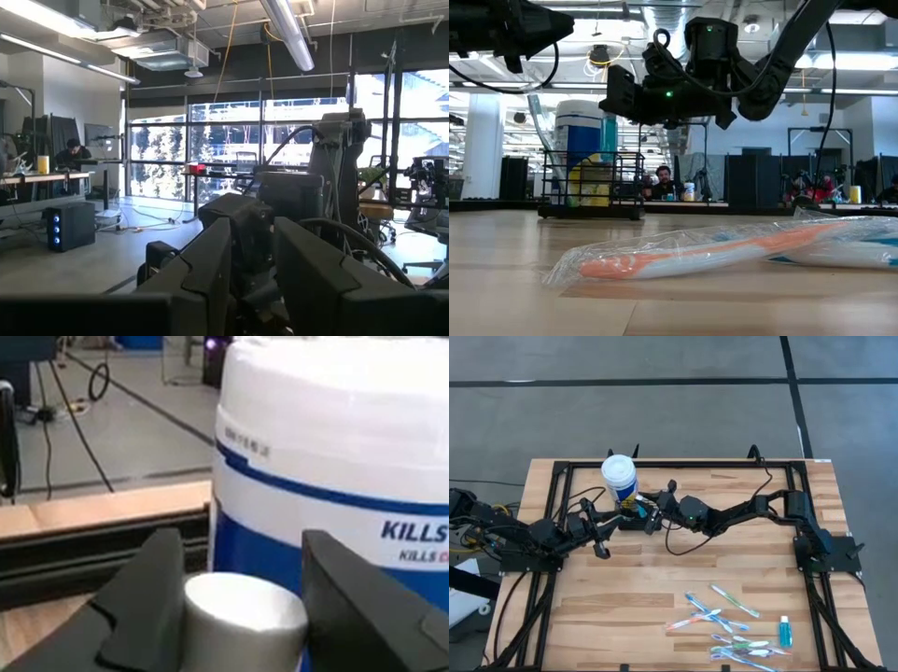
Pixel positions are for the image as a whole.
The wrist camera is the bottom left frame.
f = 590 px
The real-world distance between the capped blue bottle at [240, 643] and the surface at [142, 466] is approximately 3.11 metres.
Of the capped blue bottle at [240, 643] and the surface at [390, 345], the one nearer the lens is the capped blue bottle at [240, 643].
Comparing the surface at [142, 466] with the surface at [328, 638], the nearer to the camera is the surface at [328, 638].
